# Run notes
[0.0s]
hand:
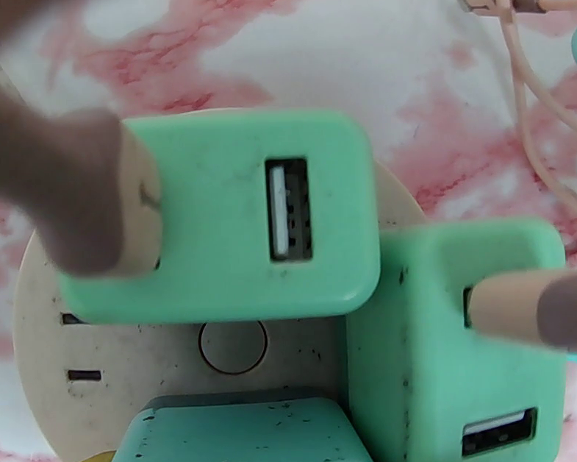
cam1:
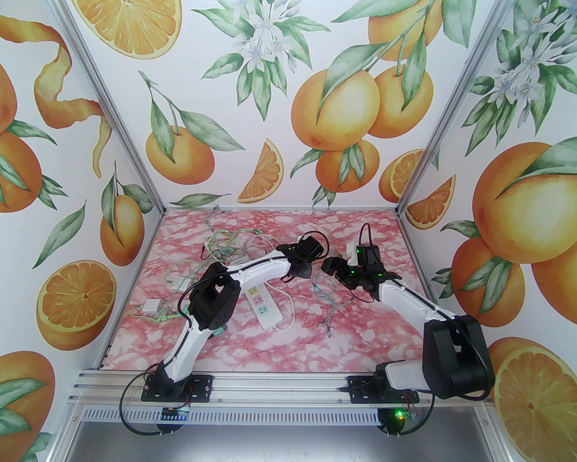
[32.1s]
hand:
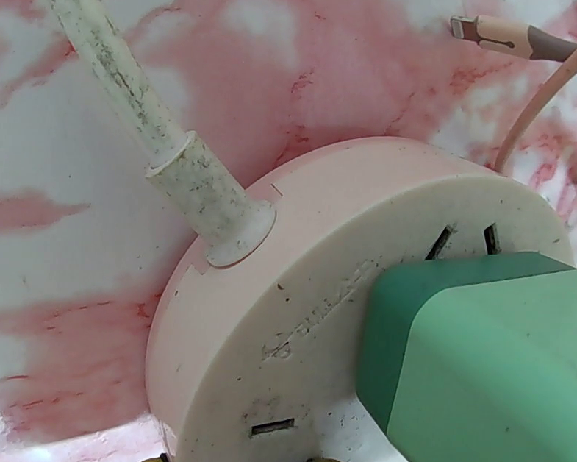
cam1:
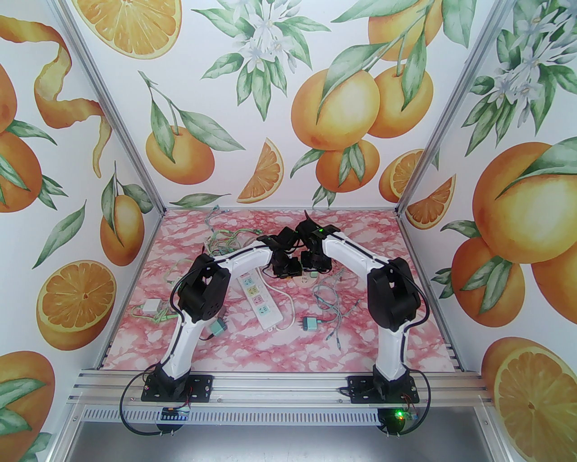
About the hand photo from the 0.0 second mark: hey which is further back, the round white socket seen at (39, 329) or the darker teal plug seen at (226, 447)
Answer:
The round white socket is the more distant one.
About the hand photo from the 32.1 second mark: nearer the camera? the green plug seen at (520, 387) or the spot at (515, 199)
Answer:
The green plug seen at (520, 387) is in front.
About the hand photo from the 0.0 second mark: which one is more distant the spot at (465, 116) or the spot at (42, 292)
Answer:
I'd go with the spot at (465, 116).
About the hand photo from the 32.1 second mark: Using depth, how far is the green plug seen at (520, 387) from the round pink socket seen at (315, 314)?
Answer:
Straight line: 3.4 cm.
